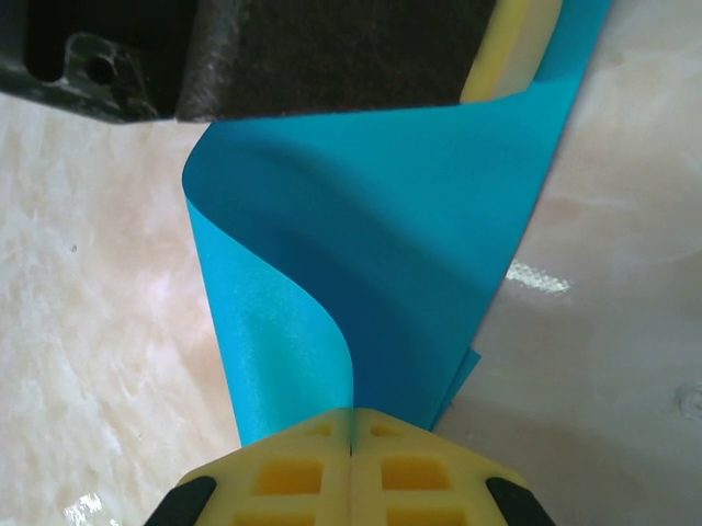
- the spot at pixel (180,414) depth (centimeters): 15.4
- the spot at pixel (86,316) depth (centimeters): 19.0
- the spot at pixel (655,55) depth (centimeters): 8.4
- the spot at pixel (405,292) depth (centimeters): 10.4
